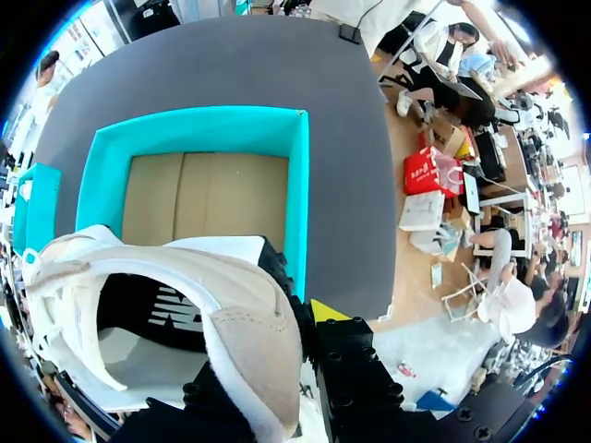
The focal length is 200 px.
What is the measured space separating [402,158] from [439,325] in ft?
5.026

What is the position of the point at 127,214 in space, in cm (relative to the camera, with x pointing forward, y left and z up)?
(30.1, 34.9, 2.4)

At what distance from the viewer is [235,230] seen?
0.334 meters

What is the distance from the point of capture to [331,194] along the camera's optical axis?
1.212 ft

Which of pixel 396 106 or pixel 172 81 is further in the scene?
pixel 396 106

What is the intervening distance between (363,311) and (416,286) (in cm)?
120.8

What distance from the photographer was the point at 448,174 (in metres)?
1.040

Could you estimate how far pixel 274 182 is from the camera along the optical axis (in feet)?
1.147

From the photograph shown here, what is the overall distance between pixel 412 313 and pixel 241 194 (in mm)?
1536

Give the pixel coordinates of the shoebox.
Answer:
[295,185]

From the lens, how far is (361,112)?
396mm

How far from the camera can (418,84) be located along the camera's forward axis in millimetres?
957

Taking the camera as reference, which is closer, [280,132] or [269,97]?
[280,132]

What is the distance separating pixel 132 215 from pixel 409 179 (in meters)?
1.478

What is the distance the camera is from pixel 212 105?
0.347m

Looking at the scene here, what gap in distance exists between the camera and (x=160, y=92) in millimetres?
328

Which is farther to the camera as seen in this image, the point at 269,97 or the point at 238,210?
the point at 269,97

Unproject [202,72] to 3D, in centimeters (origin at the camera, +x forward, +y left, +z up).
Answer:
(34.7, 23.6, 39.8)
